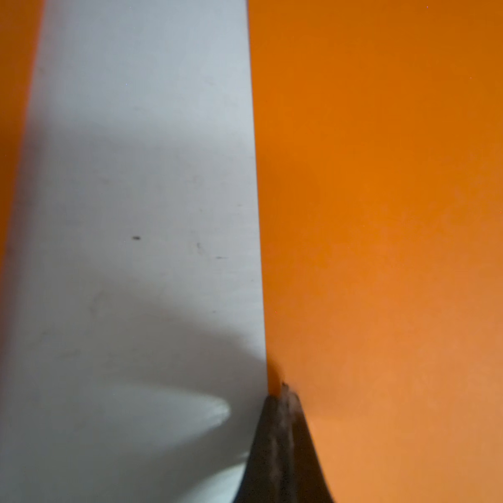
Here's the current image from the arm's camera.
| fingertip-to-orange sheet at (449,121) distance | 0.12 m |
